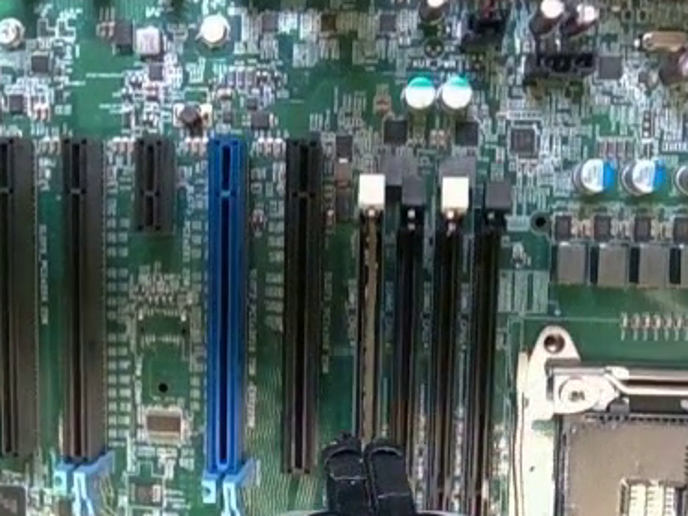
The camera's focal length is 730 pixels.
How far into the scene is the surface at (469, 159), counting from the camera?
A: 11.2 inches
B: 7.5 inches
Answer:
B
what depth is the surface at (166, 398) at
A: 8.0 inches
B: 15.1 inches
Answer:
A
Find the distance between the surface at (401, 80) and the camera.
A: 5.2 inches
B: 7.7 inches
Answer:
B
Give me the range from the camera to the surface at (165, 258).
A: 14.6 inches
B: 7.9 inches
Answer:
B
